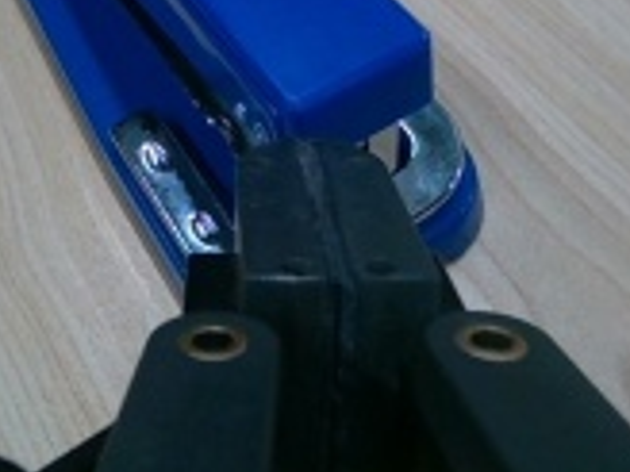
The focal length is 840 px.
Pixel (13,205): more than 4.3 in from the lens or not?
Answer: Yes
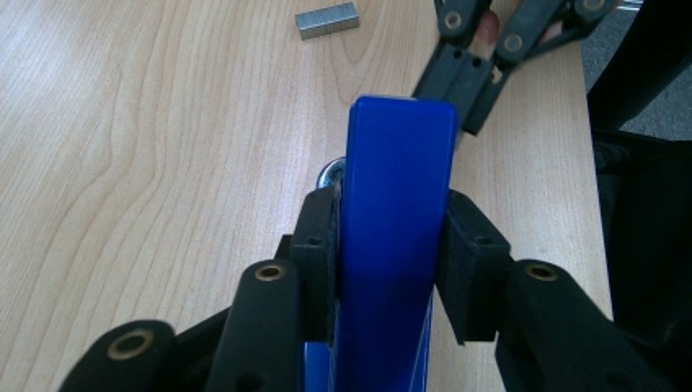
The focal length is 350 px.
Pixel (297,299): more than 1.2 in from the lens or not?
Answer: Yes
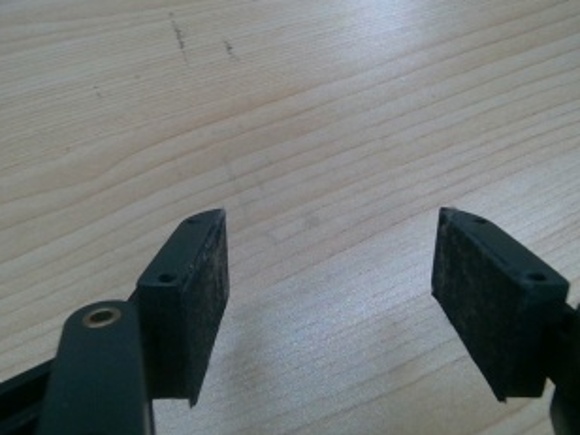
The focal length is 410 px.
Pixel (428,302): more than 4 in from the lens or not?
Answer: Yes
